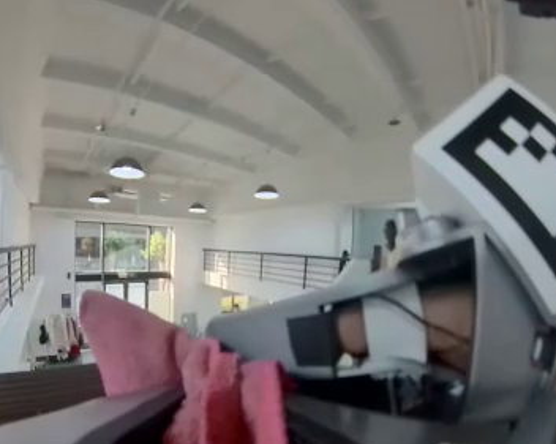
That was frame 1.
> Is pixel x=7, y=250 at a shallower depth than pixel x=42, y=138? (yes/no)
Yes
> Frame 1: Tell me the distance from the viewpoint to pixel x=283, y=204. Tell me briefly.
Looks like 6.21 m.
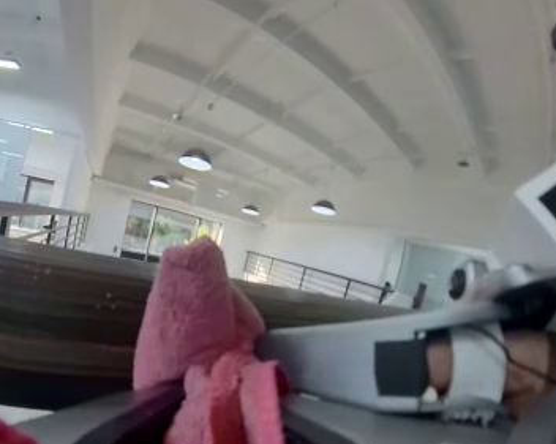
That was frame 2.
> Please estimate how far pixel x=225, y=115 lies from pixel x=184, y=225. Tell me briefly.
Looks like 3.68 m.
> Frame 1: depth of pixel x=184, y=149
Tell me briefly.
About 5.08 m.
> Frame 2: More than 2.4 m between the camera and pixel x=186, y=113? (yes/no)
Yes
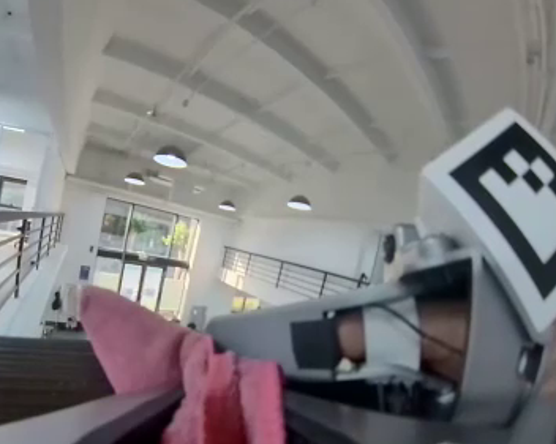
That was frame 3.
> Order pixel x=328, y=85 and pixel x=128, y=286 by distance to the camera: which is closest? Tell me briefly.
Pixel x=328, y=85, I think.
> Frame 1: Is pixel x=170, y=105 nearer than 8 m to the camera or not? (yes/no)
Yes
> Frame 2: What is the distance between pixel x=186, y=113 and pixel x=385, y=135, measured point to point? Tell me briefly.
Roughly 3.65 m.
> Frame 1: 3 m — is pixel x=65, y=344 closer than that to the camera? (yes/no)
No
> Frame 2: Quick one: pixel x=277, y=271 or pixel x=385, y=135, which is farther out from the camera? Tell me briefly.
pixel x=277, y=271
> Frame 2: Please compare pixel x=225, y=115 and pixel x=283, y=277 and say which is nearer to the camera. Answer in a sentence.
That's pixel x=225, y=115.
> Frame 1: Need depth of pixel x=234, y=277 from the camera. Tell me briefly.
Approximately 6.89 m.
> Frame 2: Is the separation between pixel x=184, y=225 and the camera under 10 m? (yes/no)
Yes
